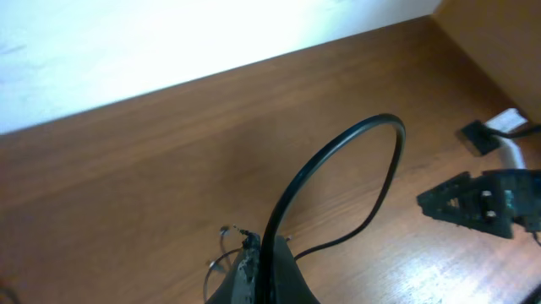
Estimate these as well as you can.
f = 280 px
measured depth of the spot at pixel x=400, y=114 (inches) = 27.7
measured distance the spot at pixel x=477, y=16 to the spot at pixel x=168, y=147 (inches) = 37.7
closest to lens, the spot at pixel x=312, y=284 or the spot at pixel x=477, y=16 = spot at pixel x=312, y=284
the spot at pixel x=483, y=80 / the spot at pixel x=50, y=67 distance (inches) = 42.4
depth of the spot at pixel x=345, y=181 (inches) = 23.2
